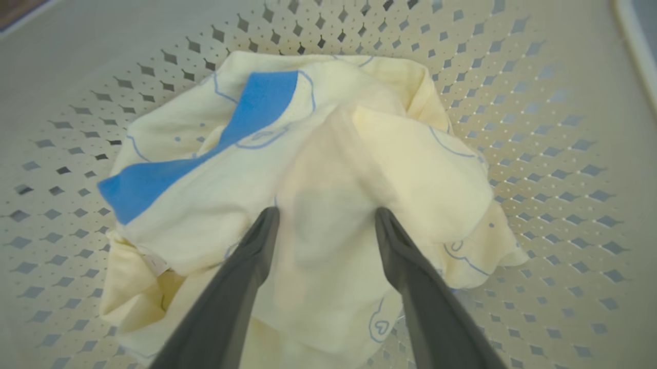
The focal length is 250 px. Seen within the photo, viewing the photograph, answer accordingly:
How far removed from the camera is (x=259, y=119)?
125 millimetres

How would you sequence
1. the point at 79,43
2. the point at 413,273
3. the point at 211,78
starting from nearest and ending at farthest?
1. the point at 413,273
2. the point at 79,43
3. the point at 211,78

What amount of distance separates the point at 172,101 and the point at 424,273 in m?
0.153

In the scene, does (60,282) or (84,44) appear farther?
(60,282)

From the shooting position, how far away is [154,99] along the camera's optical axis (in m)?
0.136

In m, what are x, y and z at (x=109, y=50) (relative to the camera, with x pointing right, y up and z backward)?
(-0.099, 0.066, -0.108)

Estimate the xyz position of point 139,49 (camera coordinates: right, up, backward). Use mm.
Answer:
(-89, 69, -114)

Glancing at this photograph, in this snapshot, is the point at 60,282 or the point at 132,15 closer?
the point at 132,15

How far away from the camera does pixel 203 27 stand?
4.62 inches

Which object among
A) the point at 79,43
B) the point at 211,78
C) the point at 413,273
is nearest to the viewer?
the point at 413,273

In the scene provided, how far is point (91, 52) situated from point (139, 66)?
0.063ft

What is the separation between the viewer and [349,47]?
0.521 feet

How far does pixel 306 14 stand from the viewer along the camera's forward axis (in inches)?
5.10

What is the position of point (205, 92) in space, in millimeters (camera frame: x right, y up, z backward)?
(-68, 58, -138)

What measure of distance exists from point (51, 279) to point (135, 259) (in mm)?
44

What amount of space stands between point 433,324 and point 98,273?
0.208 metres

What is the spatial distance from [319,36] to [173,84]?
0.087 metres

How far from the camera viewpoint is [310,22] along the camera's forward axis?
0.135 m

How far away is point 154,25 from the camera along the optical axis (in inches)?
4.25

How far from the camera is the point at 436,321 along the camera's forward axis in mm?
62

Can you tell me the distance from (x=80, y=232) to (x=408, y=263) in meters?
0.202

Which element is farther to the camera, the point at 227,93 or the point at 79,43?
the point at 227,93

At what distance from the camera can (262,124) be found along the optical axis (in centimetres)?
12.5
